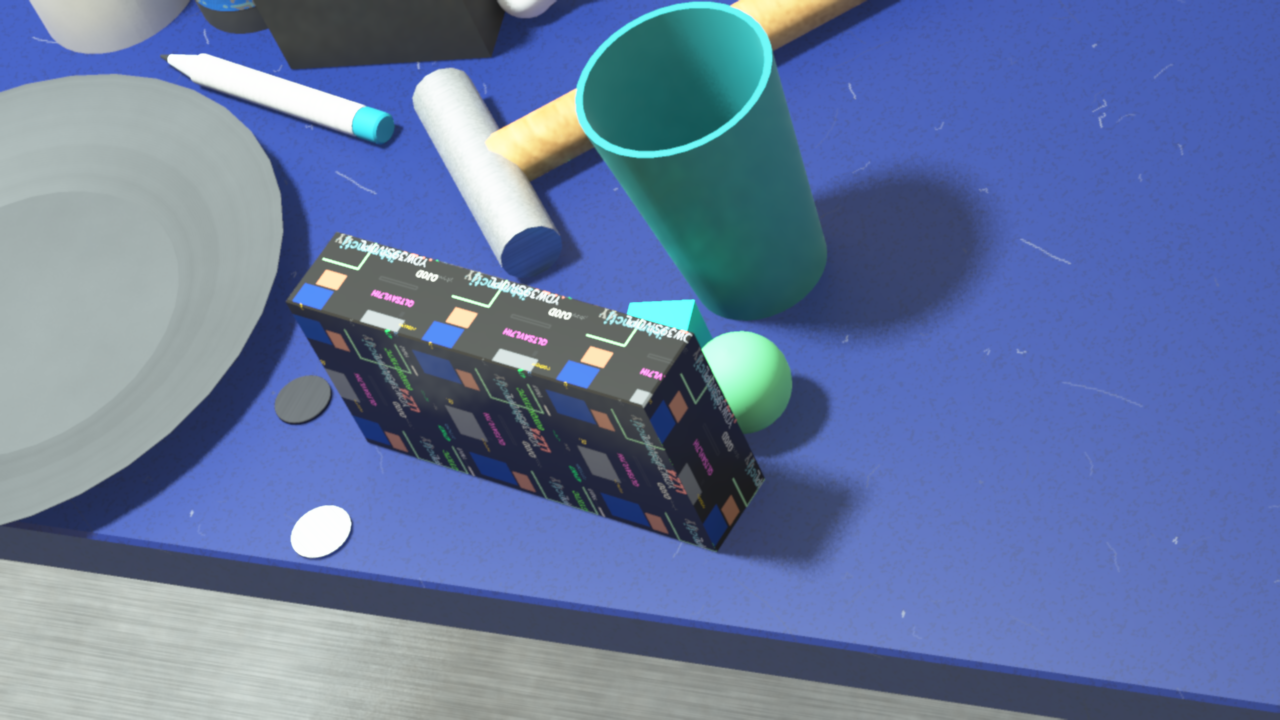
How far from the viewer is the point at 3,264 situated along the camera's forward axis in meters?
2.028

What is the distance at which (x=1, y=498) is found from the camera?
192.3cm

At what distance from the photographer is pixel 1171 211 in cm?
183.8

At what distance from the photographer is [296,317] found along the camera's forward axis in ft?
6.030

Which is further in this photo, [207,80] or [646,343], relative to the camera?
[207,80]

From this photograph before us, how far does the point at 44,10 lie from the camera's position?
6.864ft

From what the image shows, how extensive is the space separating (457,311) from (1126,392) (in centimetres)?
25.6

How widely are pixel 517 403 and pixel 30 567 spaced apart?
3.864 ft

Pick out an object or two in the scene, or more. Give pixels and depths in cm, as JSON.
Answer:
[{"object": "marker", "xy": [286, 96], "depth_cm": 202.5}]

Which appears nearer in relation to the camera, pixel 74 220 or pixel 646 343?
pixel 646 343

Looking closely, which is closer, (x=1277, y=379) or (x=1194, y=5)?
(x=1277, y=379)

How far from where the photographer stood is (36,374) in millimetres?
1978

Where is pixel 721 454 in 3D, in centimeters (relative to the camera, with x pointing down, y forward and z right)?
(3.6, 178.7, 3.1)

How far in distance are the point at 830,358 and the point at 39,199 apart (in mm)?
397

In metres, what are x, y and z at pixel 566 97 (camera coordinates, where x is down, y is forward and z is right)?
(-0.109, 1.951, -0.030)

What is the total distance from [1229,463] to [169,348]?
1.530 ft

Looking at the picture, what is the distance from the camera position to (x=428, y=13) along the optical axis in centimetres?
200.2

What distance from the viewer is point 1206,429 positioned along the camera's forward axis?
5.786ft
